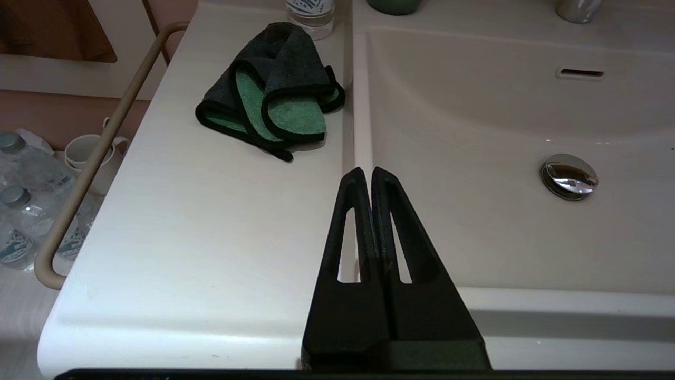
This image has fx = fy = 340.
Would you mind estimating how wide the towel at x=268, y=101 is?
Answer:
Roughly 12.8 cm
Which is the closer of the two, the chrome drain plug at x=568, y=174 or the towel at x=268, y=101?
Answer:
The towel
